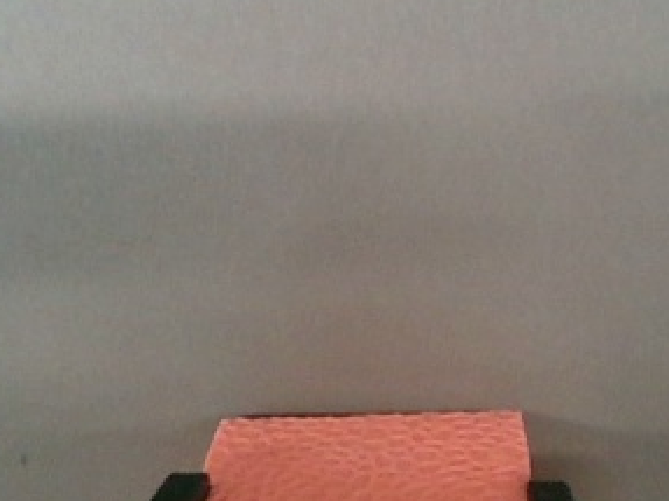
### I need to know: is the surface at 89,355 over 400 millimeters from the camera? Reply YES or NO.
NO

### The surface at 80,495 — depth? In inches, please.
7.5 inches

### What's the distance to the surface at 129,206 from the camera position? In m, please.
0.172 meters

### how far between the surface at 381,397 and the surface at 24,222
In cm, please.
7.5 centimeters

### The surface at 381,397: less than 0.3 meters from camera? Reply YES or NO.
YES

